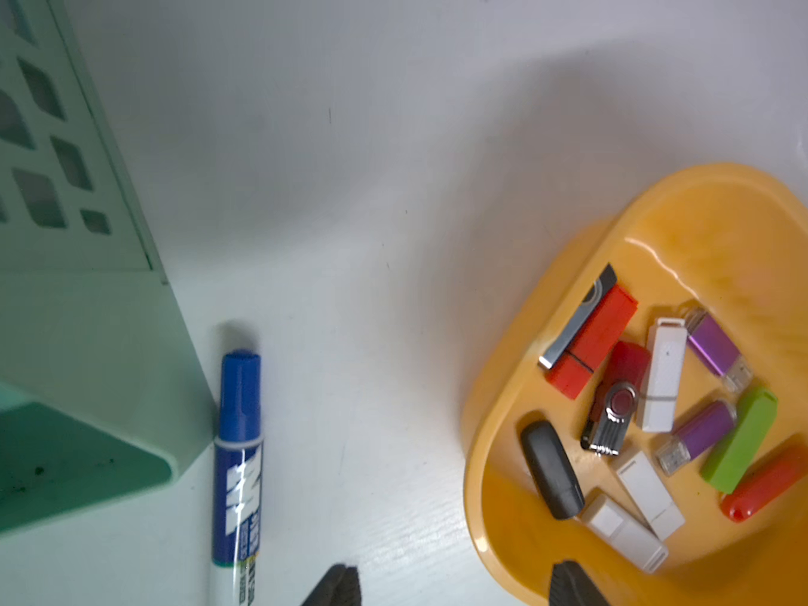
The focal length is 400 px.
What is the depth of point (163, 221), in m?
0.16
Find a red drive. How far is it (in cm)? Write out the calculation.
Location: (590, 347)
Endpoints: (559, 390), (628, 294)
Size in the image = √((628 − 559)² + (390 − 294)²) = 118 px
True size ≈ 5.3 cm
Depth = focal length × true size ÷ size in the image = 400 × 5.3 ÷ 118 = 18.0 cm
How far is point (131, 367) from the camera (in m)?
0.13
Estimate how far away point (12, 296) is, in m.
0.09
